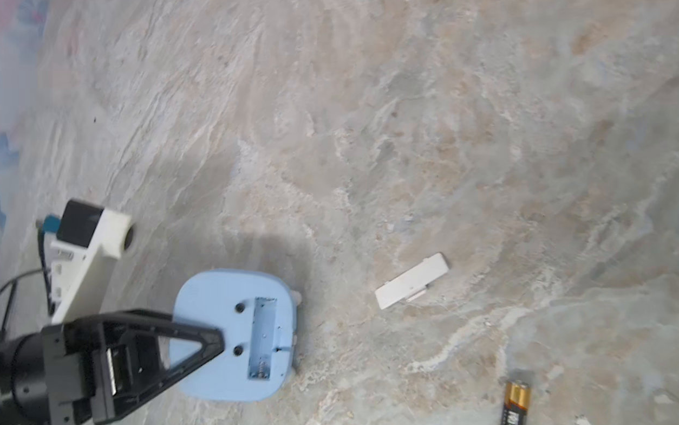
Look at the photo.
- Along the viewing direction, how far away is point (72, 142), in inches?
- 20 in
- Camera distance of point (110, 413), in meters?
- 0.22 m
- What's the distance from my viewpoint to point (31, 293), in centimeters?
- 48 cm
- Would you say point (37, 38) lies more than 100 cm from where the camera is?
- No
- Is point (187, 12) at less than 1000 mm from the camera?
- Yes
